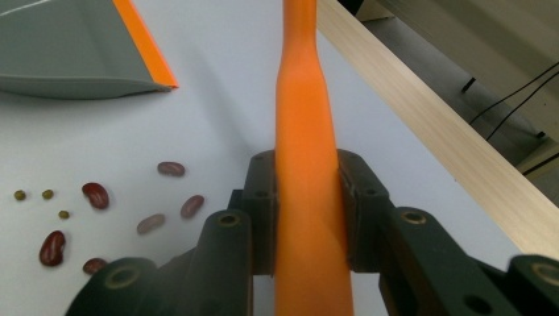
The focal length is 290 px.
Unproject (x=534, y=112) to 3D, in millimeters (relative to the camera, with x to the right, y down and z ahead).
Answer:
(907, -159, 1009)

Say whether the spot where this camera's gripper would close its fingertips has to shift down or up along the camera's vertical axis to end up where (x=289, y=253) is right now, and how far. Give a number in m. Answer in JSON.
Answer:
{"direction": "down", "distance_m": 0.020}

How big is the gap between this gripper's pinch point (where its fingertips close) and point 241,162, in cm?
8.0

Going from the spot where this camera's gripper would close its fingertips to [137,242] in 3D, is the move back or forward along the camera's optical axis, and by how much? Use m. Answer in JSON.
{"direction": "forward", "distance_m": 0.032}

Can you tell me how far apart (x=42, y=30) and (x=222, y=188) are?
18.8 cm

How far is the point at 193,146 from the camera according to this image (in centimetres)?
18.5

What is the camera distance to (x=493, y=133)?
130.5 cm

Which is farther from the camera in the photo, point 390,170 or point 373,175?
point 390,170

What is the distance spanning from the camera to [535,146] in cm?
131.4

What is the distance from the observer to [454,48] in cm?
114.2

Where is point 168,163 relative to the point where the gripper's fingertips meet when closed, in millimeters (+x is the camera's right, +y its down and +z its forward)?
(-75, -3, 59)

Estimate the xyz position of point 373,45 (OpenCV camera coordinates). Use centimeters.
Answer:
(11.5, -13.5, 34.5)

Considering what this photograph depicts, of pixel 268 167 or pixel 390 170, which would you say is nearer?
pixel 268 167

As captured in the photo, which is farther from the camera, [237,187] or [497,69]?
[497,69]

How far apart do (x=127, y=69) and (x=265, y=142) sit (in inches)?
4.52

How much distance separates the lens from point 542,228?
0.23 meters

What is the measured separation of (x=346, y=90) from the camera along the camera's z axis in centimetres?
25.1

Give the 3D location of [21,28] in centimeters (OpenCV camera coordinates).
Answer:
(-19.0, -9.5, 21.1)

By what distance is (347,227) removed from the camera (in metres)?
0.08

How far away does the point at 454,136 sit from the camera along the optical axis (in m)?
0.28

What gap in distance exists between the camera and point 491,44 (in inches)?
40.68

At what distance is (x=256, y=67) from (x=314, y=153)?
6.93 inches

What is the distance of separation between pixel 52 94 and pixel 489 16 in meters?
1.31

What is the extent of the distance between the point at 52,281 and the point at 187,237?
60 millimetres

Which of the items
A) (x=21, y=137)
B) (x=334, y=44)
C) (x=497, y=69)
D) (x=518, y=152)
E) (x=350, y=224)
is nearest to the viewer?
(x=350, y=224)

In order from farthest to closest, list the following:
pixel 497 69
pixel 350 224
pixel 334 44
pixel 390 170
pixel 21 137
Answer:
1. pixel 497 69
2. pixel 334 44
3. pixel 390 170
4. pixel 21 137
5. pixel 350 224

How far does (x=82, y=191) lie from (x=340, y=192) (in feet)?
0.46
